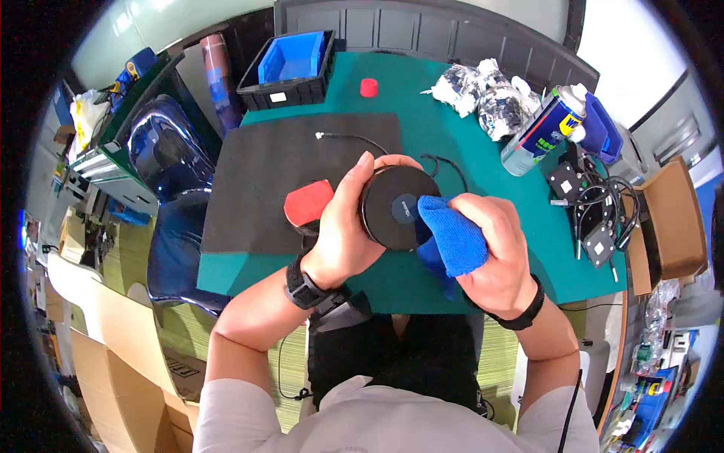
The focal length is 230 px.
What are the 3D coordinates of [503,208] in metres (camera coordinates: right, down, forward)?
(0.098, -0.023, 0.162)

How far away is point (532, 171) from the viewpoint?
1.266ft

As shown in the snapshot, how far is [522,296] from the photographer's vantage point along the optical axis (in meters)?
0.203

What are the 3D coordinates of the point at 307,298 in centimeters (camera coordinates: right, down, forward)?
(-7.2, 6.0, 21.9)

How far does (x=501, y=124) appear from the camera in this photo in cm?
34.6

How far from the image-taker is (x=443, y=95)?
0.379 metres

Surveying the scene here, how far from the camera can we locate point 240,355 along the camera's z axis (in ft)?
0.739

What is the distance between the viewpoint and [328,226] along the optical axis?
7.54 inches

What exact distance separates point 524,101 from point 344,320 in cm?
49.3

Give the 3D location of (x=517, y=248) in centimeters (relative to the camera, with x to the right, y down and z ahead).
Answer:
(10.9, 0.8, 15.9)

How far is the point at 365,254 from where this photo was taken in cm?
22.4

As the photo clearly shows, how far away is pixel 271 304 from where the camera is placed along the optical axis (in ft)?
0.739

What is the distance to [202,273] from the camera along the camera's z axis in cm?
28.7
